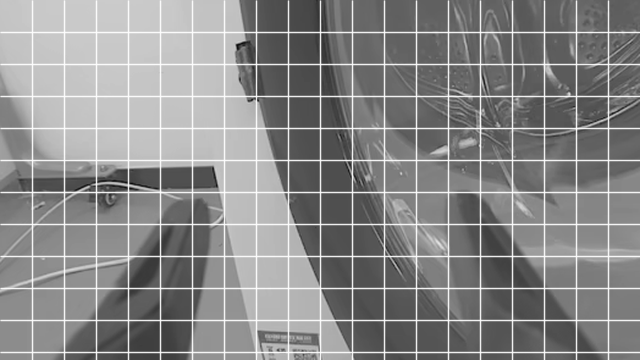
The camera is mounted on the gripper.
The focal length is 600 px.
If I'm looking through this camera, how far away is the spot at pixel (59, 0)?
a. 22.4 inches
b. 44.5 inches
b. 44.5 inches
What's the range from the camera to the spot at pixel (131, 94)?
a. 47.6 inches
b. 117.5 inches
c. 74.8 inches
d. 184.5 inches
a. 47.6 inches
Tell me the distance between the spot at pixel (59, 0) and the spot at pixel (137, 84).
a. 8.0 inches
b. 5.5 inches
a. 8.0 inches
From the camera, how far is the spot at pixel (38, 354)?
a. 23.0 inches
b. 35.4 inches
b. 35.4 inches
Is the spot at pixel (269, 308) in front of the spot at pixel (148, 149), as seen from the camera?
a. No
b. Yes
b. Yes
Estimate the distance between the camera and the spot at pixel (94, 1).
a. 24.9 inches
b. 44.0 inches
b. 44.0 inches
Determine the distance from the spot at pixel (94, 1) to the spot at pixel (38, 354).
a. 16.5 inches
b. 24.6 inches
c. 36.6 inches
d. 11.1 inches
b. 24.6 inches
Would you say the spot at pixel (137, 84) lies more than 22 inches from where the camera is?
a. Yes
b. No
a. Yes
